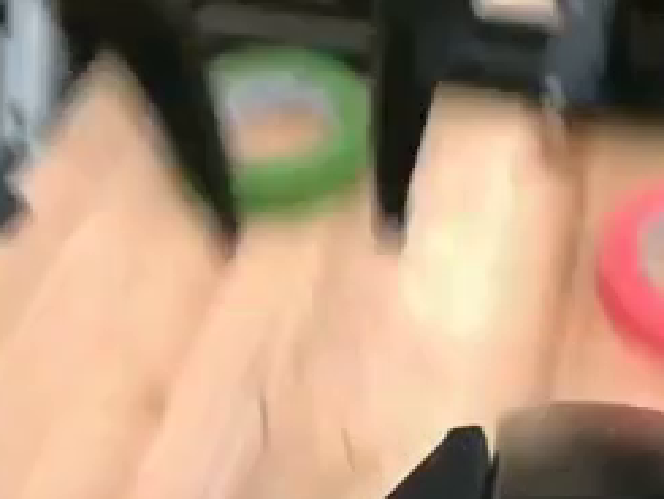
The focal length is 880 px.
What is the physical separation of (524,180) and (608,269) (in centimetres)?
10.4

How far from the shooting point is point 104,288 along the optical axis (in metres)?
0.509

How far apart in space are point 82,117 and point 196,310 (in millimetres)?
194

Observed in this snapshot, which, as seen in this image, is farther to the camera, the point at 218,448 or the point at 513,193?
the point at 513,193

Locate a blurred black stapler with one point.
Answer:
(608, 481)

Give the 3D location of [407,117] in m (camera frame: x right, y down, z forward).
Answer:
(0.016, -0.027, 0.186)

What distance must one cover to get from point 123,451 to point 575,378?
22.0 centimetres

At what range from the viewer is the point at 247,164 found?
1.743ft

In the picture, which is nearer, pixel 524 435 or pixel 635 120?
pixel 524 435

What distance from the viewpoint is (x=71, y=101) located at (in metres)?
0.630

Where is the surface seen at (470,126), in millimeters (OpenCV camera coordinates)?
(91, -80, 575)

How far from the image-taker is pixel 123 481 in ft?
1.377

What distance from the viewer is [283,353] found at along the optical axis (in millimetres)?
461

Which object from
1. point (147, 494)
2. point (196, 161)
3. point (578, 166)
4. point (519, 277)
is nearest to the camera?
point (196, 161)

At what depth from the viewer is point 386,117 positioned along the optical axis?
0.615 feet

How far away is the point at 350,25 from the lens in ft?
2.098

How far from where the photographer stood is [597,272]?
0.472 metres

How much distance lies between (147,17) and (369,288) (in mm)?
327
